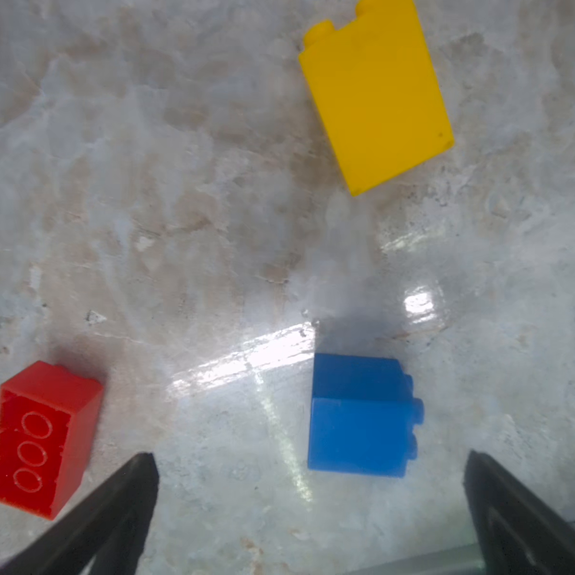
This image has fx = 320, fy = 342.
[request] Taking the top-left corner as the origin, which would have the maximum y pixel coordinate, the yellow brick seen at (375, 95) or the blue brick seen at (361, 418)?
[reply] The blue brick
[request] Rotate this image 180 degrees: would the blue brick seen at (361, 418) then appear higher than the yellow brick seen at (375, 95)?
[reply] Yes
